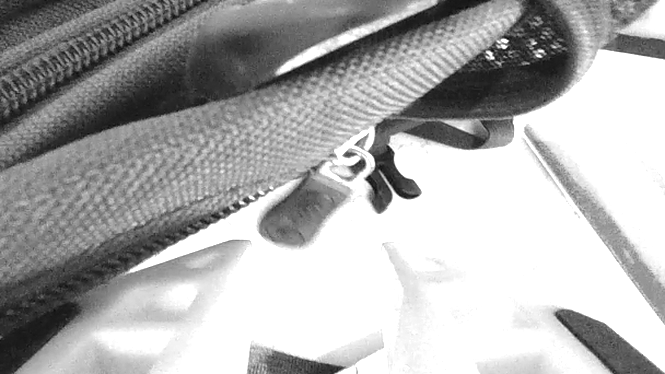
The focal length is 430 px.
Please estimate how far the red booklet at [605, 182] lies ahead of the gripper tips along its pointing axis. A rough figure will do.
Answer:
14cm
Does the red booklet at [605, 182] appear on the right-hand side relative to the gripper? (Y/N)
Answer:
Y
